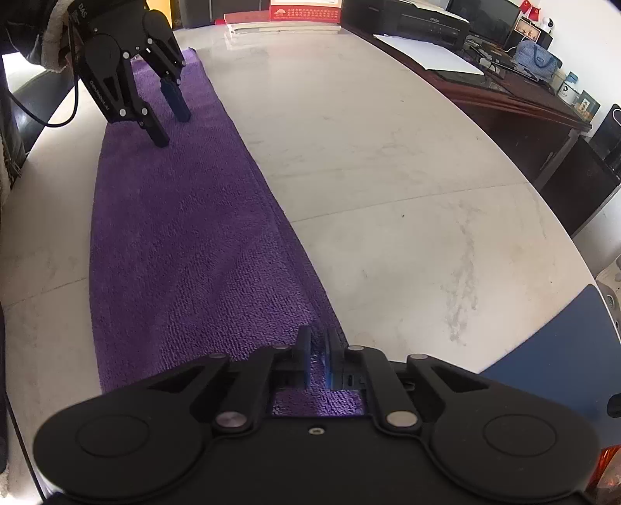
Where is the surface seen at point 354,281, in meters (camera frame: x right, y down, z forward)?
(0.028, 0.009, 0.201)

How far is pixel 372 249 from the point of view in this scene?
21.6cm

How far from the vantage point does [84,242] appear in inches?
7.47

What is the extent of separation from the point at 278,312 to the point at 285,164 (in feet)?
0.479

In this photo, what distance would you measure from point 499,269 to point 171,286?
0.869 ft

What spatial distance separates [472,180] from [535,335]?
180mm

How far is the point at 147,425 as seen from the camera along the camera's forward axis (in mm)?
47

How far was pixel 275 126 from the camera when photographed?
28.5 cm

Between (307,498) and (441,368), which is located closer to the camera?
(307,498)

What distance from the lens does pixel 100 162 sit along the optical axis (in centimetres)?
23.1

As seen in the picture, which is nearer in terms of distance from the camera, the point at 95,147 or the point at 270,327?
the point at 270,327

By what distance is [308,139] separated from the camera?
0.908 feet

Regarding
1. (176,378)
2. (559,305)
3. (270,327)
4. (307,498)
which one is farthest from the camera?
(559,305)

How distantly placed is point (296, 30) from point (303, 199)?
1.886 feet

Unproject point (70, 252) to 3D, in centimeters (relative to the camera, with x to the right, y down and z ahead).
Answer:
(-21.3, -1.4, 18.4)

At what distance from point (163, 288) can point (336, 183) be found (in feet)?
0.548

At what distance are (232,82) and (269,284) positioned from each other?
1.090 feet

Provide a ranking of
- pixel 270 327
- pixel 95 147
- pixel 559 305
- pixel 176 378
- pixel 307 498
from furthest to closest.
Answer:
pixel 95 147
pixel 559 305
pixel 270 327
pixel 176 378
pixel 307 498

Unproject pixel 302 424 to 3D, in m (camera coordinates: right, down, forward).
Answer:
(-0.003, 0.034, 0.056)

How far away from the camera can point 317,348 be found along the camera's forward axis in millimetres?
151

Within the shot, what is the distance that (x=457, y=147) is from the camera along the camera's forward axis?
308 millimetres

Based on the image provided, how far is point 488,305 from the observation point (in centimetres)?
20.2
